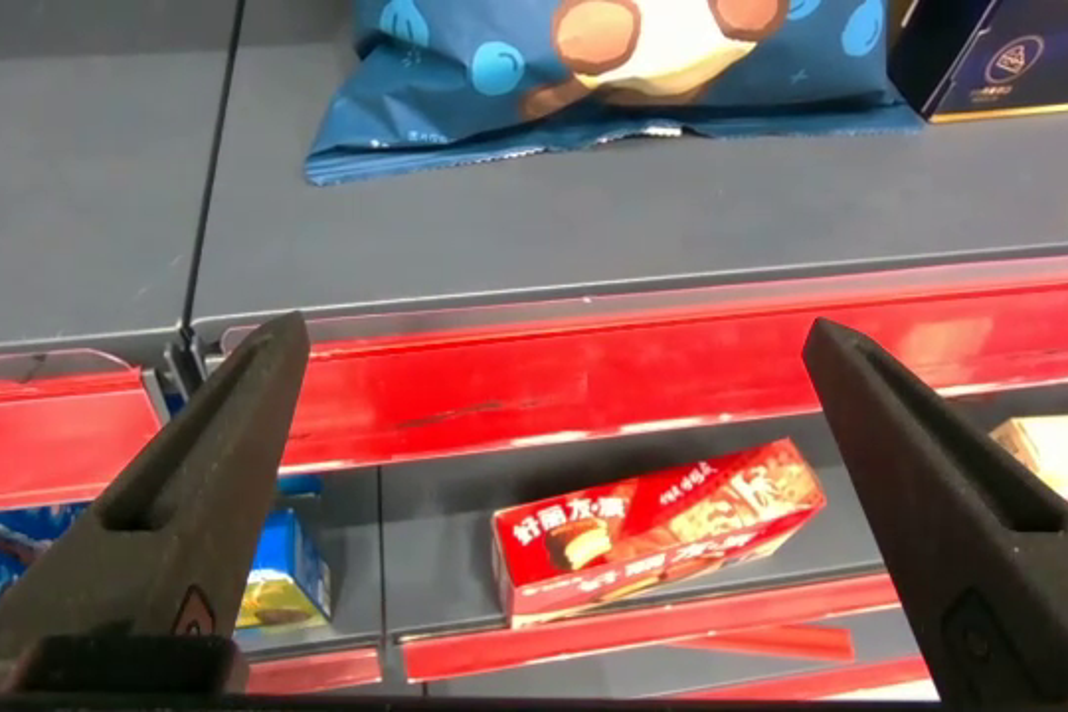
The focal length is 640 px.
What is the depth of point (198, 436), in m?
0.088
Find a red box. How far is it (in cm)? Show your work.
Location: (667, 521)
Endpoints: (506, 570), (820, 490)
Size in pixels = √((820 - 506)² + (570 - 490)²) = 324 px
Actual size ≈ 23.7 cm
Distance from the camera = focal length · actual size / size in pixels = 640 · 23.7 / 324 = 46.8 cm
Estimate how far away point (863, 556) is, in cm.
54.8
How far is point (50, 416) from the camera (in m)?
0.171
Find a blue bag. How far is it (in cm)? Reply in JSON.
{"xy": [618, 60], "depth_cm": 17.9}
